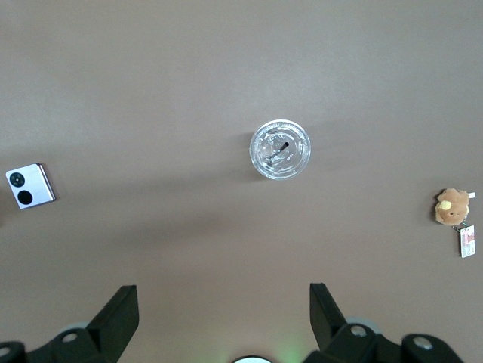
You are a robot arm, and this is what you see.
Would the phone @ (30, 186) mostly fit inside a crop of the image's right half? No.
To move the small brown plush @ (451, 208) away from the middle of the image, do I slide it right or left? Right.
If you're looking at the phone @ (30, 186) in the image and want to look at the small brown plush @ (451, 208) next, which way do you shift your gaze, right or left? Right.
